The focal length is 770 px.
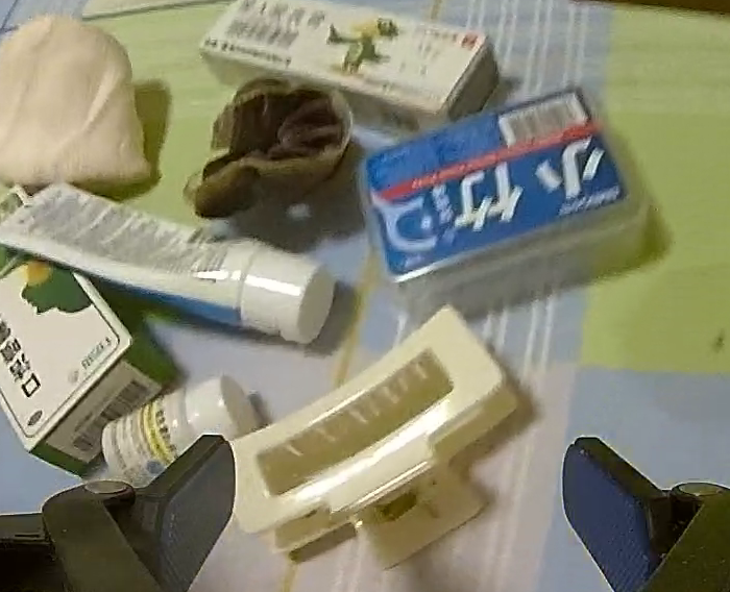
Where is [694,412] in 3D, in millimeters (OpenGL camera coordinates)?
(96, -35, -215)

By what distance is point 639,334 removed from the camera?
0.231 meters

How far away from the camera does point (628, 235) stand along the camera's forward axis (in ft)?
0.753

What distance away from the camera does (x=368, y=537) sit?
0.731ft

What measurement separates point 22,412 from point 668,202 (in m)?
0.234

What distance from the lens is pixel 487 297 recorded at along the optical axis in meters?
0.245

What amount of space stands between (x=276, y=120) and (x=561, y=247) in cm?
10.7

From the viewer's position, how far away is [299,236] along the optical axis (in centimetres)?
28.9

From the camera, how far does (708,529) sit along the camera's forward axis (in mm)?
82

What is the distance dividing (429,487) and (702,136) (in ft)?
0.499

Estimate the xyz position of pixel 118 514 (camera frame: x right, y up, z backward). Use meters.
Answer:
(-0.033, -0.029, -0.097)

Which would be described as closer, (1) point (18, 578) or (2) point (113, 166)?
(1) point (18, 578)

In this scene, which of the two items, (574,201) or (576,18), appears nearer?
(574,201)

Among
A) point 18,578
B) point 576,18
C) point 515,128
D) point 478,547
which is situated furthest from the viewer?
point 576,18

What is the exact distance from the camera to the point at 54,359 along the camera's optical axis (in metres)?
0.262

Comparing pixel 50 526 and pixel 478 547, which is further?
pixel 478 547

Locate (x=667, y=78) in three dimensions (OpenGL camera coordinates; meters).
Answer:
(0.112, 0.080, -0.266)

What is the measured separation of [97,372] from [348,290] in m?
0.091

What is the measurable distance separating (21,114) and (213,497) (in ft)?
0.855

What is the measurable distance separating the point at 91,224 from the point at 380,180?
0.389 ft

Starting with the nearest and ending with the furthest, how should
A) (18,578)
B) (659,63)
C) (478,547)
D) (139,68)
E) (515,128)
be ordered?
(18,578) → (478,547) → (515,128) → (659,63) → (139,68)

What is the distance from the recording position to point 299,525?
219 millimetres

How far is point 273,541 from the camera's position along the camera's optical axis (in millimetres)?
223
